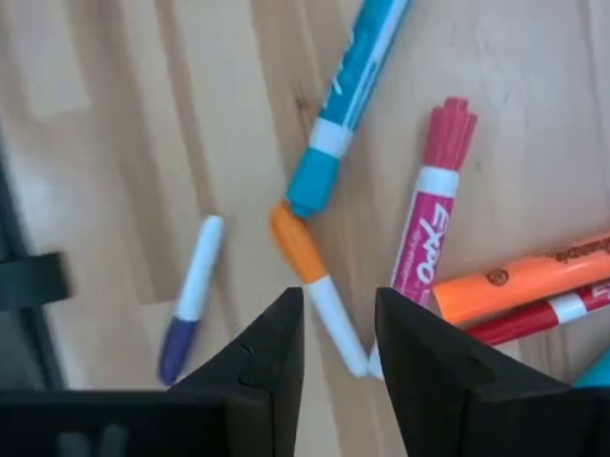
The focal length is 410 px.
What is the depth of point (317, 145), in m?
0.169
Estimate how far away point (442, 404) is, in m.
0.067
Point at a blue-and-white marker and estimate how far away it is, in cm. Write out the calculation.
Location: (314, 203)
Edges: (328, 97), (361, 111)
Size in the image = sqrt((361 - 328)^2 + (111 - 97)^2) = 36 px
Real size ≈ 1.4 cm
Distance = focal length * real size / size in the image = 410 * 1.4 / 36 = 15.9 cm
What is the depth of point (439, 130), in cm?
16.4
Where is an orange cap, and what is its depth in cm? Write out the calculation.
Location: (289, 230)
Edges: (274, 207), (316, 279)
Size in the image = sqrt((316 - 274)^2 + (279 - 207)^2) = 83 px
Real size ≈ 3.7 cm
Distance = focal length * real size / size in the image = 410 * 3.7 / 83 = 18.3 cm
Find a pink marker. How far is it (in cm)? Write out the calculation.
Location: (453, 122)
Edges: (415, 195), (452, 204)
Size in the image = sqrt((452 - 415)^2 + (204 - 195)^2) = 38 px
Real size ≈ 1.6 cm
Distance = focal length * real size / size in the image = 410 * 1.6 / 38 = 17.3 cm
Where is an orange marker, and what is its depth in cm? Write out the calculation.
Location: (605, 255)
Edges: (568, 245), (580, 285)
Size in the image = sqrt((580 - 568)^2 + (285 - 245)^2) = 42 px
Real size ≈ 1.6 cm
Distance = focal length * real size / size in the image = 410 * 1.6 / 42 = 15.6 cm
